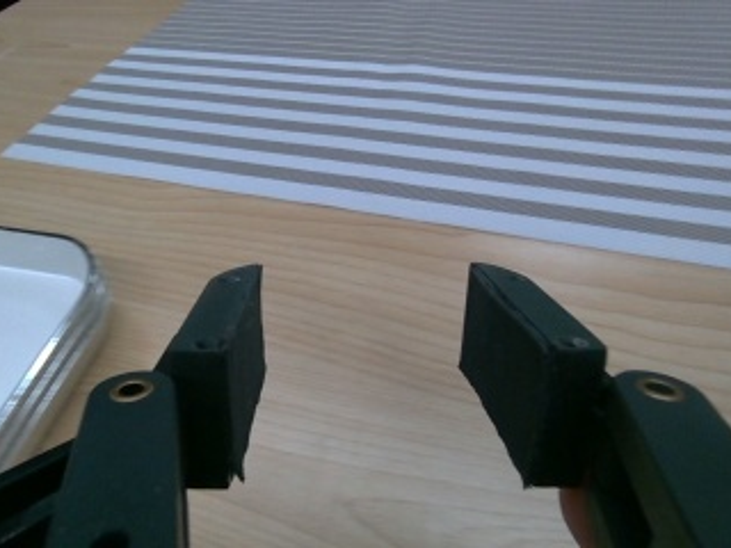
**Question:** Verify: the grey-and-white striped mat at 480,138 has smaller depth from the camera than the point at 647,256. Yes or no?
**Answer:** No.

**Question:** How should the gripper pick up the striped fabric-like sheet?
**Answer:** Pinch an edge and lift gently.

**Question:** Looking at this photo, what's the depth of the point at 355,332? [inches] Round it. Digits only.
**Answer:** 8

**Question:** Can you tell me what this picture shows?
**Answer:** Two dark gripper jaws are open above a light wooden surface, with a grey-and-white striped mat beyond them and part of a clear-rimmed white tray at the left.

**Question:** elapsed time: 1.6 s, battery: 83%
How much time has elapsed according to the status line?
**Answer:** 1.6 s

**Question:** how far away is the point at 569,284 from the camera in this shot
[inches] Round it. Digits only.
**Answer:** 8

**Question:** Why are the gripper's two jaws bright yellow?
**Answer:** They aren't yellow; they're dark, nearly black.

**Question:** So how far is the point at 110,352 from the grey-and-white striped mat at 480,138? [inches] Round it. Digits only.
**Answer:** 9

